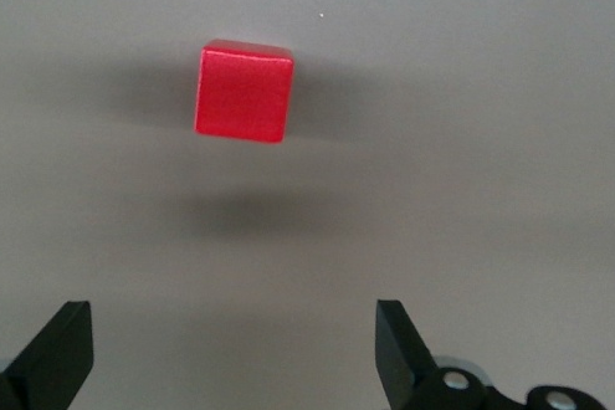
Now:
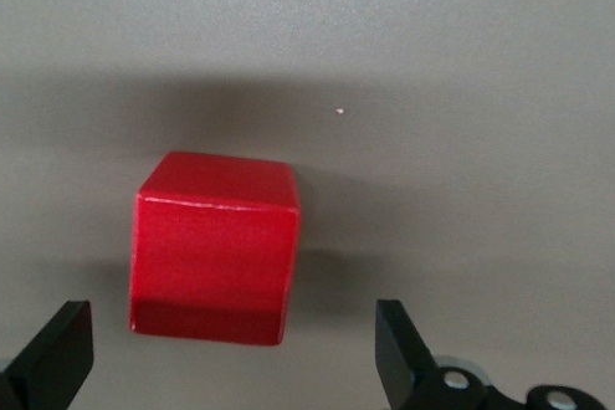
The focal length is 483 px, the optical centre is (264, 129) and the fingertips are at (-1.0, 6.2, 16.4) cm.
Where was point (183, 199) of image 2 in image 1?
[228, 52]
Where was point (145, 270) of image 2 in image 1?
[205, 93]
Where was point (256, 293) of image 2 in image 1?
[268, 109]
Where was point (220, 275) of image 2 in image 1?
[247, 98]
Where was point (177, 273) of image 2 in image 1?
[222, 96]
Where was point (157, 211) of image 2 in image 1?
[213, 59]
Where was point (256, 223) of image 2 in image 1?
[268, 67]
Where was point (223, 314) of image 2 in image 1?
[248, 121]
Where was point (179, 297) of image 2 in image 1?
[224, 110]
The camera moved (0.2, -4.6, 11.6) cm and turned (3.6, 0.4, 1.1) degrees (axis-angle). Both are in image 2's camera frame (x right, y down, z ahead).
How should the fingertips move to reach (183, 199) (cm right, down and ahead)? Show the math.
In image 1: (228, 52)
Lens distortion: small
Without the rotation = (228, 52) rotated by (-3.6, -0.4, -1.1) degrees = (224, 84)
Parallax in y = 84 − 199 = -115 px
Pixels from centre = 84 − 129 = -45 px
Depth = (focal length × move down − pixels from centre × move ahead) ÷ parallax = (483 × (-4.6) − (-45) × 11.6) ÷ (-115) = (-2221.8 − (-522)) ÷ (-115) = -1699.8 ÷ (-115) = 14.8 cm
Right of the camera = (x − centre x) × depth ÷ focal length = (183 − 264) × 14.8 ÷ 483 = -2.5 cm
Down from the camera = (y − centre y) × depth ÷ focal length = (199 − 129) × 14.8 ÷ 483 = 2.1 cm
From the fingertips = (right, down, depth) − fingertips = (-2.5, 2.1, 14.8) − (-1.0, 6.2, 16.4) = (-1.5, -4.1, -1.6) cm
Would closing now pinch that exact spot? no
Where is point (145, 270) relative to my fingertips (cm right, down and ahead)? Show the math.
In image 1: (205, 93)
Lens distortion: small
Without the rotation = (205, 93) rotated by (-3.6, -0.4, -1.1) degrees = (201, 125)
Parallax in y = 125 − 270 = -145 px
Pixels from centre = 125 − 129 = -4 px
Depth = (focal length × move down − pixels from centre × move ahead) ÷ parallax = (483 × (-4.6) − (-4) × 11.6) ÷ (-145) = (-2221.8 − (-46.4)) ÷ (-145) = -2175.4 ÷ (-145) = 15.0 cm
Right of the camera = (x − centre x) × depth ÷ focal length = (145 − 264) × 15.0 ÷ 483 = -3.7 cm
Down from the camera = (y − centre y) × depth ÷ focal length = (270 − 129) × 15.0 ÷ 483 = 4.4 cm
From the fingertips = (right, down, depth) − fingertips = (-3.7, 4.4, 15.0) − (-1.0, 6.2, 16.4) = (-2.7, -1.8, -1.4) cm
Would closing now pinch that exact spot? no
